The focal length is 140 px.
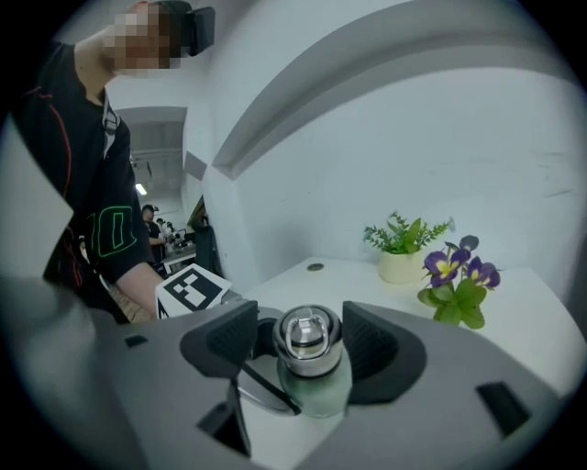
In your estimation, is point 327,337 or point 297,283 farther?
point 297,283

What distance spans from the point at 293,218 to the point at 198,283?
1.821 ft

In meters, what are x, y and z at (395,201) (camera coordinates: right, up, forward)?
(0.288, 0.092, 0.353)

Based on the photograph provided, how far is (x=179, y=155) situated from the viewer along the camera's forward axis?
2646 millimetres

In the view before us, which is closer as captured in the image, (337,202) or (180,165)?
(337,202)

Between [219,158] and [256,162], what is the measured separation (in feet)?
1.132

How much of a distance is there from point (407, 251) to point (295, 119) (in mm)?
651

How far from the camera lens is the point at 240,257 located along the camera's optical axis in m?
1.102

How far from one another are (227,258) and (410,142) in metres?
1.260

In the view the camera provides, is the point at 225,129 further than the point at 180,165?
No

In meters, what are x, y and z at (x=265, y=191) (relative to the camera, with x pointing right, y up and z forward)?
(-0.189, 0.240, 0.773)

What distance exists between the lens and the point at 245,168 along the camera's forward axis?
2.882 ft

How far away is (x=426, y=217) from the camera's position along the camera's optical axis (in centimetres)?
30.2

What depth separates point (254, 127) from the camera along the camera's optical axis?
0.629 meters

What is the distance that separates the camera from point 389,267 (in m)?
0.307

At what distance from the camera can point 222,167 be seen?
0.968m

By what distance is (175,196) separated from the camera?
3.463 meters
